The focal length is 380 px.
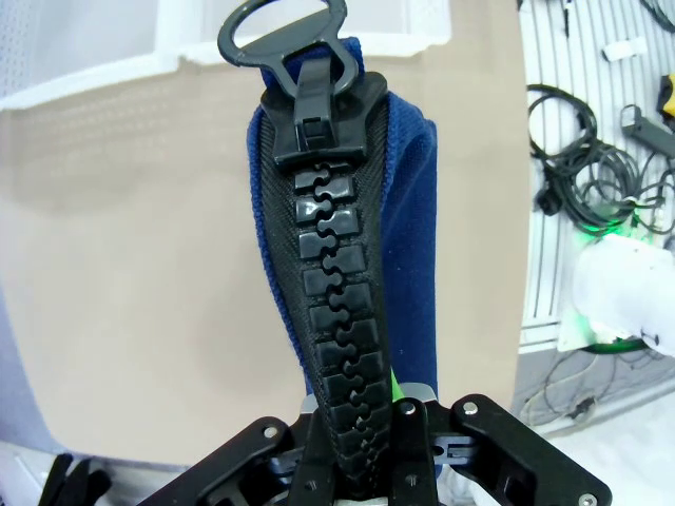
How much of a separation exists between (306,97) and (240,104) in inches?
10.42

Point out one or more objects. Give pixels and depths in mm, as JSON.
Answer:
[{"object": "floor", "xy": [548, 254], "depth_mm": 516}]

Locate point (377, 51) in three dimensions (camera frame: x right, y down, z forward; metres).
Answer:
(0.031, -0.178, 0.293)

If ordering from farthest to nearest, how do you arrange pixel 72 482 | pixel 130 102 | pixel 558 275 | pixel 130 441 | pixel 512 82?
pixel 72 482 > pixel 558 275 > pixel 130 441 > pixel 512 82 > pixel 130 102

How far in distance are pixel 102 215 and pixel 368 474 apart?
348 millimetres

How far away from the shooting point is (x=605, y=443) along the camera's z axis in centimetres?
133.9

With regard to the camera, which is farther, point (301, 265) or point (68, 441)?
point (68, 441)

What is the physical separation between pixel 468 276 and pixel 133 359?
35.8 centimetres

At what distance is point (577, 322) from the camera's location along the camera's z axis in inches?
21.01

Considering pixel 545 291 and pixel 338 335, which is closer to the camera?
pixel 338 335

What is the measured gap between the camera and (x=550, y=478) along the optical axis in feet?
0.230

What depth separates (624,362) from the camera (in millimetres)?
1451

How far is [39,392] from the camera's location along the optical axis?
13.93 inches

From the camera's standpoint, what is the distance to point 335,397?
80 millimetres

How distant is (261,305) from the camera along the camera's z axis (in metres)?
0.353

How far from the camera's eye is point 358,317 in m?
0.078

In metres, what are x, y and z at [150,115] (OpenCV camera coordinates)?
(-0.175, -0.132, 0.305)

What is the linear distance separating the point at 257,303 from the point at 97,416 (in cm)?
26.0
